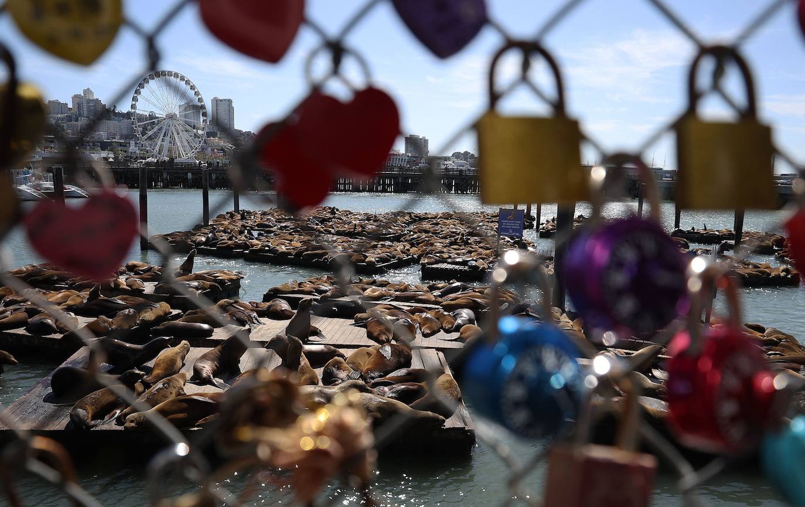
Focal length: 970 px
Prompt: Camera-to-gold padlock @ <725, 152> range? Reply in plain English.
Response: Around 41.3 centimetres.

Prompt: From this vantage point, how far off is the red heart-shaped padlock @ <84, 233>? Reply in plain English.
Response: I'd say 39.0 centimetres.

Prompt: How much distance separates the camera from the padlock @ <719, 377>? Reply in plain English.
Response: Its depth is about 38.1 centimetres.

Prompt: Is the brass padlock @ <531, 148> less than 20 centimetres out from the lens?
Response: no

